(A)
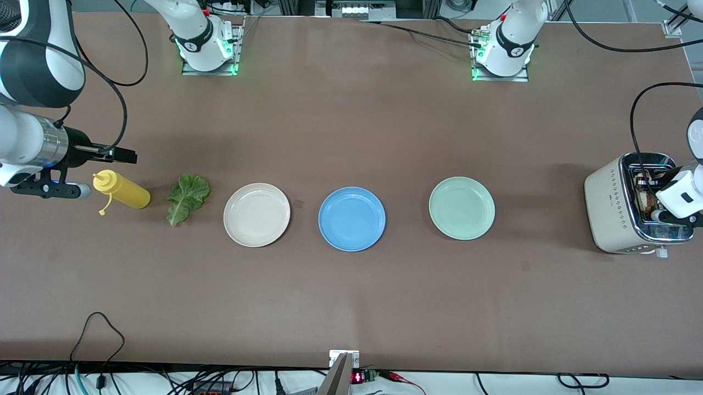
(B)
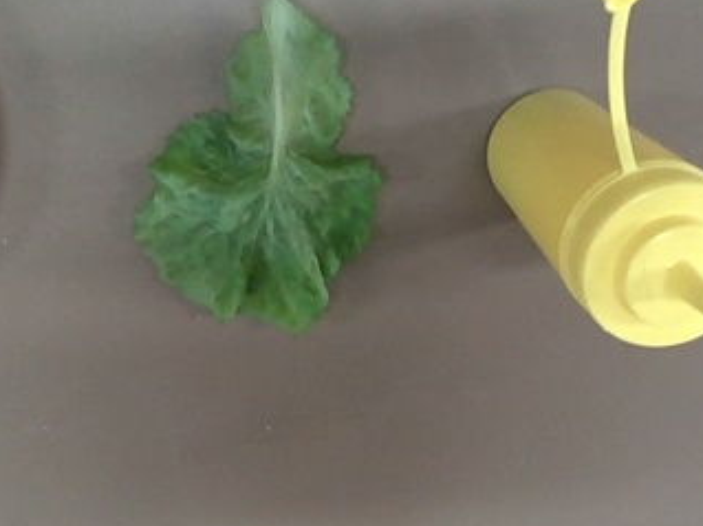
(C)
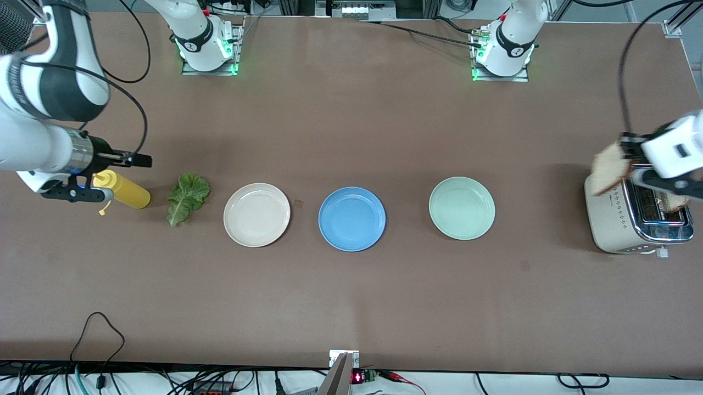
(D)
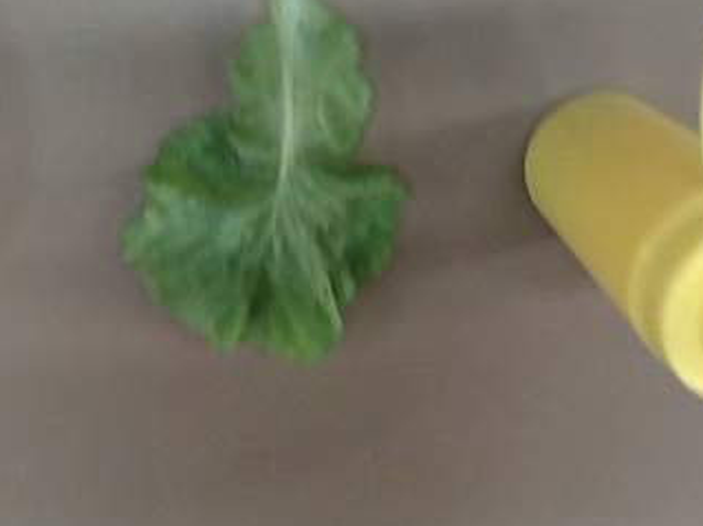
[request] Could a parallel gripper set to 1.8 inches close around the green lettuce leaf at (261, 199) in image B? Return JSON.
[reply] {"result": false}
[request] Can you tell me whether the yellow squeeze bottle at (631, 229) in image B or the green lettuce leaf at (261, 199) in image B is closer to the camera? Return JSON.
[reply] {"result": "yellow squeeze bottle"}
